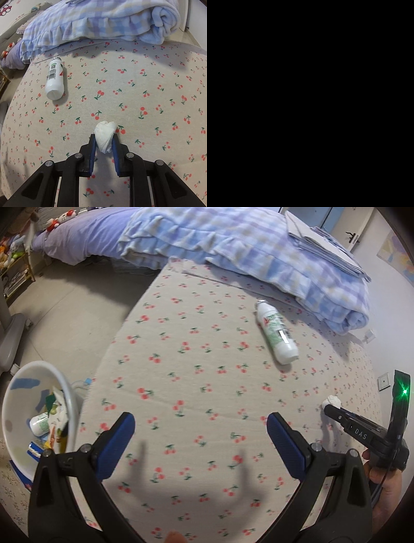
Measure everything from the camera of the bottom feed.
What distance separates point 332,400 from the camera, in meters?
I'd estimate 0.189 m.
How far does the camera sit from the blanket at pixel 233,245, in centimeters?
23.4 cm or so.
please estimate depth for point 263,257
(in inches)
Around 9.1 in.
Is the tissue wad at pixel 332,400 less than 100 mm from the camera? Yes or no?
no
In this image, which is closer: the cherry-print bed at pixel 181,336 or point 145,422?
Point 145,422 is nearer.
